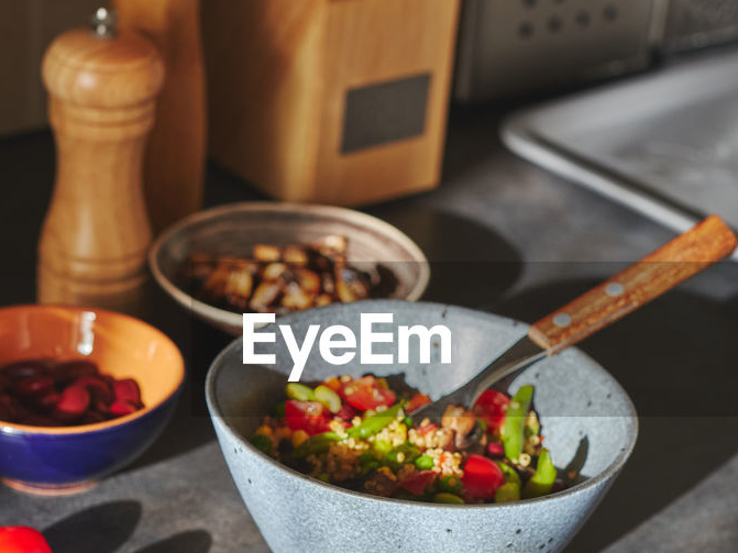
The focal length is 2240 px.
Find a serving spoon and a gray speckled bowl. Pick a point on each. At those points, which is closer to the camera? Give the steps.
Serving spoon: pixel (598, 309), depth ~ 87.8 cm
Gray speckled bowl: pixel (409, 533), depth ~ 79.4 cm
Comparison: 79.4 < 87.8
Answer: gray speckled bowl
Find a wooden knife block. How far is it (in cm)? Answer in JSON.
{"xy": [329, 10], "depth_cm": 107.9}
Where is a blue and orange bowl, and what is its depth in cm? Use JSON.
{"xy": [57, 342], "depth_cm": 94.6}
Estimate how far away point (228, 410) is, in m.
0.866
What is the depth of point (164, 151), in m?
1.060
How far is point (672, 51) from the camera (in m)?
1.392
